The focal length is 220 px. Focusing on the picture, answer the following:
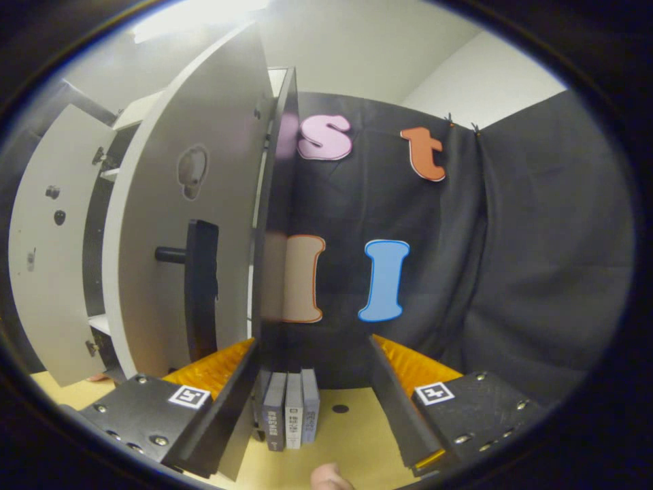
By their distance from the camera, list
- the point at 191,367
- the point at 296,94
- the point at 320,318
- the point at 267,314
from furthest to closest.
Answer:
the point at 320,318 → the point at 296,94 → the point at 267,314 → the point at 191,367

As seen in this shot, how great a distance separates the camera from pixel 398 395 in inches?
2.86

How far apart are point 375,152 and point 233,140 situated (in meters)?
0.63

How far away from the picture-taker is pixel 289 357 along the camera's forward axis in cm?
67.3

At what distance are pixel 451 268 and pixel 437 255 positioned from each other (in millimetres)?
81

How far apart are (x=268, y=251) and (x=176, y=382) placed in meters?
0.31

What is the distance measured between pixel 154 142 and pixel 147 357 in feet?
0.52

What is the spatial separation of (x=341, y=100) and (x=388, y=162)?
0.38 m

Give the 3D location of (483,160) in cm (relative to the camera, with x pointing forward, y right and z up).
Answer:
(74.5, 73.4, 44.2)

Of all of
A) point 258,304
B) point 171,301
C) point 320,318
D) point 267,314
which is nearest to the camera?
point 171,301

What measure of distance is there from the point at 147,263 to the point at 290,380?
494 millimetres

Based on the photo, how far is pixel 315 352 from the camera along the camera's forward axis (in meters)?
0.69

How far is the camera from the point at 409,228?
0.73 metres

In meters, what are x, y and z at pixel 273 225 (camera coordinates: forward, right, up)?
(0.399, -0.100, 0.042)

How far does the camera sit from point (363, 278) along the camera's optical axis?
71.0 cm

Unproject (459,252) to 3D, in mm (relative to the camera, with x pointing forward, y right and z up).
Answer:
(718, 506, -30)

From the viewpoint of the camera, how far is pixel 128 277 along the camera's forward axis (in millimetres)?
84

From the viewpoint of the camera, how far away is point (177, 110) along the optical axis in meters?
0.10

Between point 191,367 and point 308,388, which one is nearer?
point 191,367

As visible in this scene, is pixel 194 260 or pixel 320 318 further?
pixel 320 318

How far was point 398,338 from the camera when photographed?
72.3 centimetres

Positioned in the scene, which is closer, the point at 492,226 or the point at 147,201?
the point at 147,201

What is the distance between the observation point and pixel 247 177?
0.952 feet
